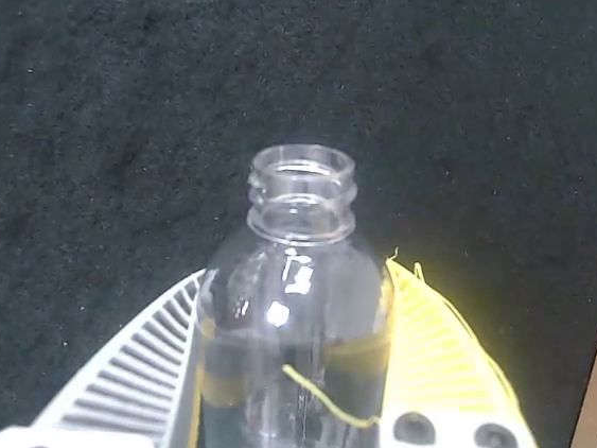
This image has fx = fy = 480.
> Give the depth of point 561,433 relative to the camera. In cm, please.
about 19.4 cm
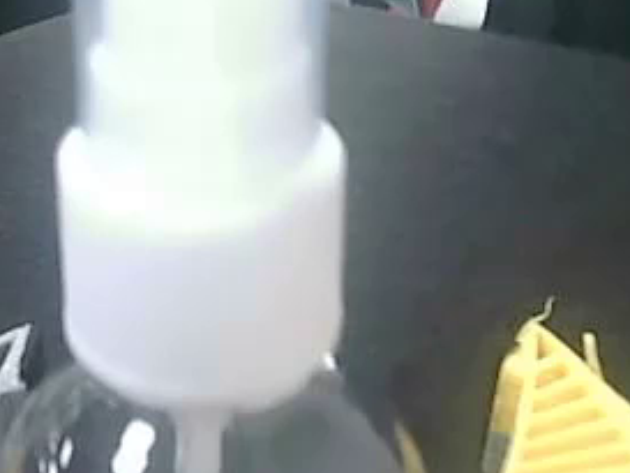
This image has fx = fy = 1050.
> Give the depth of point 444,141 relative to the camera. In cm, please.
about 37.4 cm
